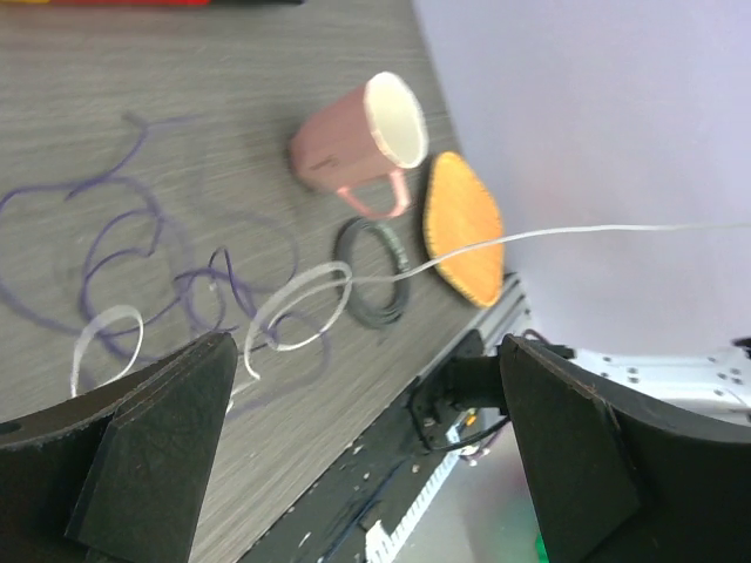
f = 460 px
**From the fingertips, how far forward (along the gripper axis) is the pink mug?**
Approximately 0.248 m.

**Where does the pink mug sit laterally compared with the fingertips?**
Left: 0.005 m.

